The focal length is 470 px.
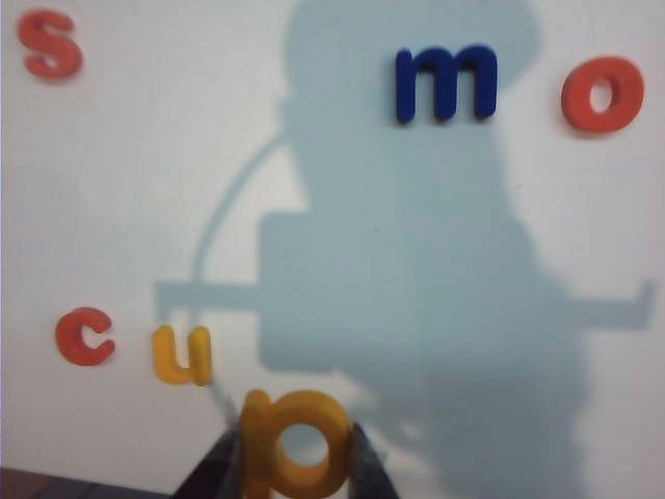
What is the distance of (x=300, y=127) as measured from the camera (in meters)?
0.17

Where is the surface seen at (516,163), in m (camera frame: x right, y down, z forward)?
(0.062, -0.029, 0.166)

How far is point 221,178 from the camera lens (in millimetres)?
177

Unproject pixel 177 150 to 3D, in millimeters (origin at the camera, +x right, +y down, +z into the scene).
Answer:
(-60, -36, 176)

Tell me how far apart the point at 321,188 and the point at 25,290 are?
130 millimetres

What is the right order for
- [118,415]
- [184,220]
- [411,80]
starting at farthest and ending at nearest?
[118,415] > [184,220] > [411,80]

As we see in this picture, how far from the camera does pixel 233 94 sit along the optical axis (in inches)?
6.69

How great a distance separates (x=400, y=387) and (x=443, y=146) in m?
0.09

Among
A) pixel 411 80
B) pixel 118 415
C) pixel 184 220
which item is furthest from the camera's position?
pixel 118 415

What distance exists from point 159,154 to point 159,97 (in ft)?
0.07

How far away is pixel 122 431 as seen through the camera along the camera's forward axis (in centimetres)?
20.4

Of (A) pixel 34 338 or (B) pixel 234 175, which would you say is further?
(A) pixel 34 338

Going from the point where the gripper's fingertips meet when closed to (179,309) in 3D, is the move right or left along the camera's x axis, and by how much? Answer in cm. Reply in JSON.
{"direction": "left", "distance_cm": 5.5}

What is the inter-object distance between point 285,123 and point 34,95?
0.10 m

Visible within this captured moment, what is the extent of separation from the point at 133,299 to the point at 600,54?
191mm

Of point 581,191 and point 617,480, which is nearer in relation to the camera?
point 581,191

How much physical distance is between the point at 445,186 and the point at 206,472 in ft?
0.41

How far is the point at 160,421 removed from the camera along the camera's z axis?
0.661ft

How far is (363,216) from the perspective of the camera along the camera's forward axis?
6.87 inches

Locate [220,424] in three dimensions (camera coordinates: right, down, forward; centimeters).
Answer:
(-4.9, 7.4, 19.9)

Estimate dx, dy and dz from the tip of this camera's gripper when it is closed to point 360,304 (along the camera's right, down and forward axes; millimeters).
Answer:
(17, -16, 86)

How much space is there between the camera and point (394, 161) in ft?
0.56

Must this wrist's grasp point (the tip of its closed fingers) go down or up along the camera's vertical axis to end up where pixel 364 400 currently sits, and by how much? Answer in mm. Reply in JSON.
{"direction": "down", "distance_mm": 24}

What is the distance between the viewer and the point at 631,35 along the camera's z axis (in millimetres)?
154

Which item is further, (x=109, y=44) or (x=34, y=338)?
(x=34, y=338)

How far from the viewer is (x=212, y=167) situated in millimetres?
176

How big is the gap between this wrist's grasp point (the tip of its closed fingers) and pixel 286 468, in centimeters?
1.2
